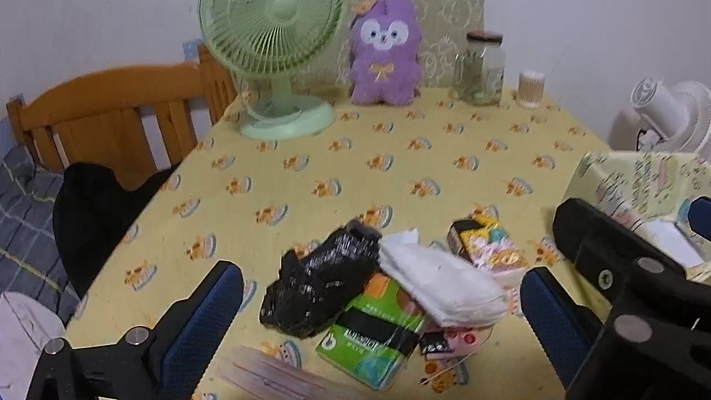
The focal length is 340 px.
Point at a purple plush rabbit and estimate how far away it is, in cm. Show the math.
Pixel: (386, 36)
Endpoints: (351, 50), (417, 50)
Size in pixels = 417 - 351 = 66 px
Actual size: about 12.7 cm
Depth = focal length * actual size / size in pixels = 340 * 12.7 / 66 = 65.4 cm
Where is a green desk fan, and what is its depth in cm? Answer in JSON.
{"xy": [269, 11], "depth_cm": 39.0}
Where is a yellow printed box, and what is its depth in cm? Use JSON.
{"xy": [639, 189], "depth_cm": 27.9}
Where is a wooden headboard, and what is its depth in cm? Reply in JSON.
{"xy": [94, 116], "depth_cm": 69.0}
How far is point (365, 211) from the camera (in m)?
0.370
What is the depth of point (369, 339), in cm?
20.3
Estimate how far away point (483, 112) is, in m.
0.620
